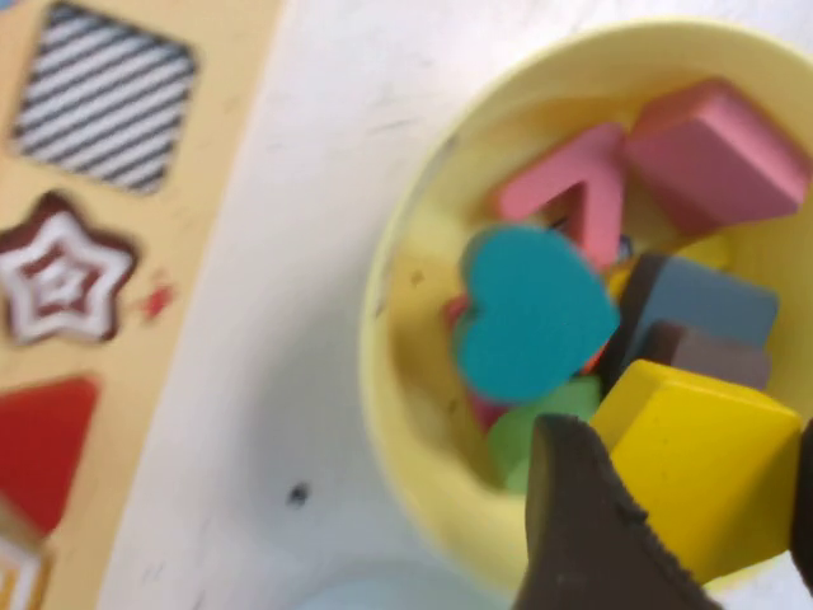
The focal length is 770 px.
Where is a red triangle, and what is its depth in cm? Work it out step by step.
Pixel: (43, 418)
Edges: (17, 507), (52, 382)
Span in pixels = sqrt((52 - 17)^2 + (507 - 382)^2) = 130 px
Physical span ≈ 3.0 cm
Distance = focal length * physical span / span in pixels = 770 * 3.0 / 130 = 17.8 cm
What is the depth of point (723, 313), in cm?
17.9
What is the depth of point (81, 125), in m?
0.173
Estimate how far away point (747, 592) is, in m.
0.226
